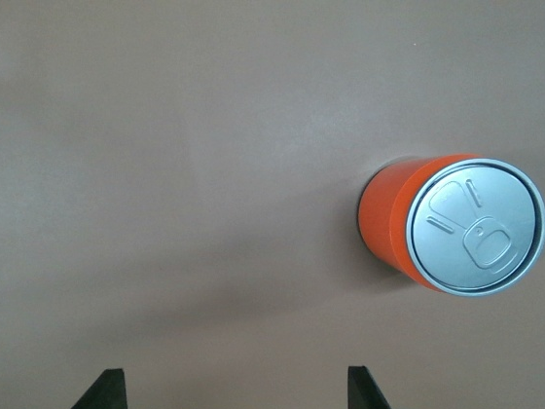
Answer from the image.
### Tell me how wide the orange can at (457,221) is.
about 16.4 centimeters

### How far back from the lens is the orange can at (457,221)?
about 44.6 centimeters

